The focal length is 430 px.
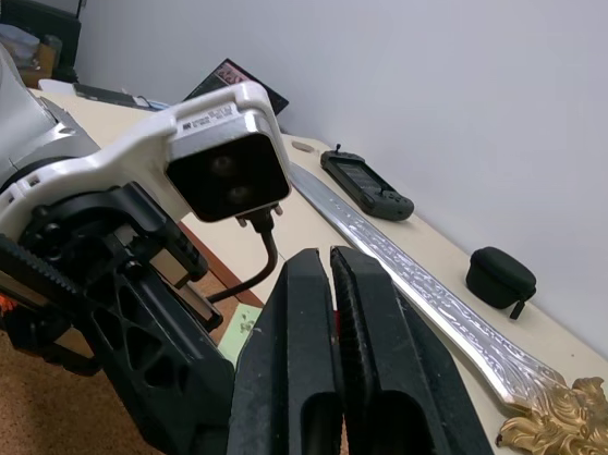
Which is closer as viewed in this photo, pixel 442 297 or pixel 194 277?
pixel 194 277

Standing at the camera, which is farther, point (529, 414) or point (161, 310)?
point (529, 414)

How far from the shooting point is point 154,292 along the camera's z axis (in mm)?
117

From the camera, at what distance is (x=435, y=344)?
0.233 ft

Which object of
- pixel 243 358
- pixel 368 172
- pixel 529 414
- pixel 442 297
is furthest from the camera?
pixel 368 172

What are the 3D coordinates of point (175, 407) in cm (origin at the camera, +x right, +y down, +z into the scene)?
(-2.9, 4.1, 9.6)

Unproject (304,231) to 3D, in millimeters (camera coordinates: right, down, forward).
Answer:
(0, 4, 530)

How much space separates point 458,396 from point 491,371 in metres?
0.382

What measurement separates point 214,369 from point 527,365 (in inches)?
15.77

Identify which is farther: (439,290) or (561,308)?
(561,308)

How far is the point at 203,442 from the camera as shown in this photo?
0.312ft

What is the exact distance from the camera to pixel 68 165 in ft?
0.487

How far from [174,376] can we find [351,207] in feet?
1.779

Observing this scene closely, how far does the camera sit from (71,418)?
20.8cm

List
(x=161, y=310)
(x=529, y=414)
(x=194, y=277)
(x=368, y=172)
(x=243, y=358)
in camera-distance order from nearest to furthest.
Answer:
(x=243, y=358) → (x=161, y=310) → (x=194, y=277) → (x=529, y=414) → (x=368, y=172)

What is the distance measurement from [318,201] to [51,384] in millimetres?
443

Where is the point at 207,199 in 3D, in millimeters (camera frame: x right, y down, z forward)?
(-37, -11, 160)

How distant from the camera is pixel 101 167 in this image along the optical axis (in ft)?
0.470

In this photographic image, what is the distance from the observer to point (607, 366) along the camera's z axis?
1.867 feet

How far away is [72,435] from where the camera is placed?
201 mm

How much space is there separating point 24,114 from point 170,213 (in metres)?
0.082

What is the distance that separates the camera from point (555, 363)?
51.6cm

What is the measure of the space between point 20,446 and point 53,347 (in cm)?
9.4
